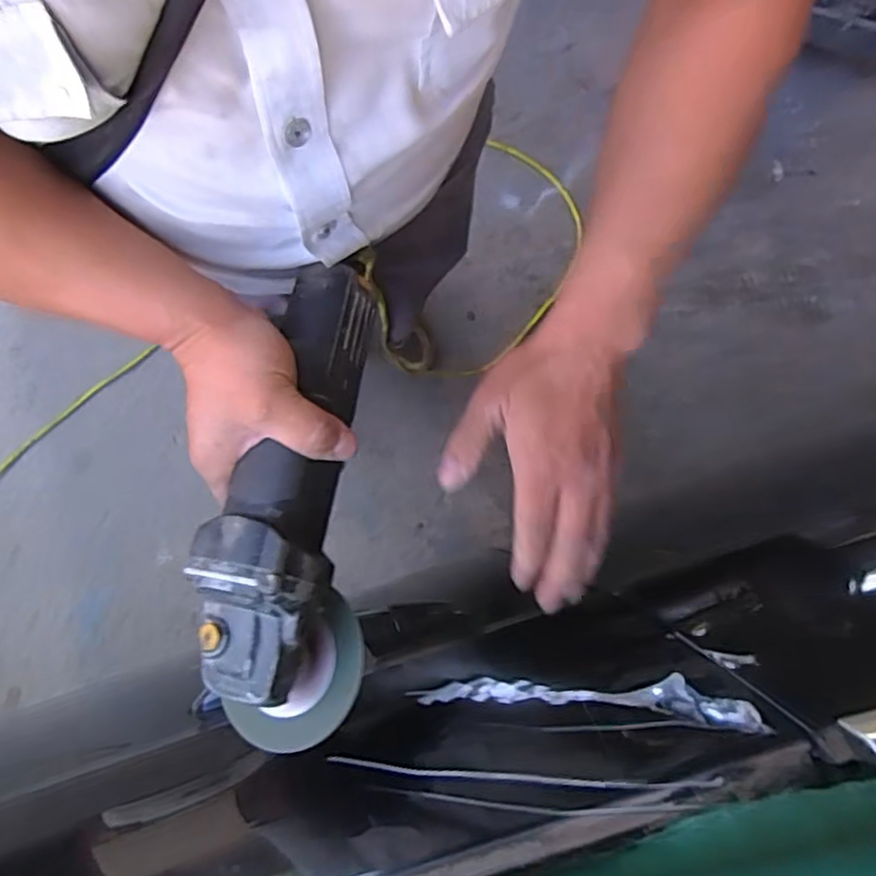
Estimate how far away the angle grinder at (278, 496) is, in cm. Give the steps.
Edge pixels: (304, 270), (291, 753)
Real size ≈ 27.6 cm
Size in pixels = √((304 - 291)² + (753 - 270)²) = 483 px
Focal length ≈ 660 px
Distance from the camera = focal length × real size / size in pixels = 660 × 27.6 / 483 = 37.7 cm
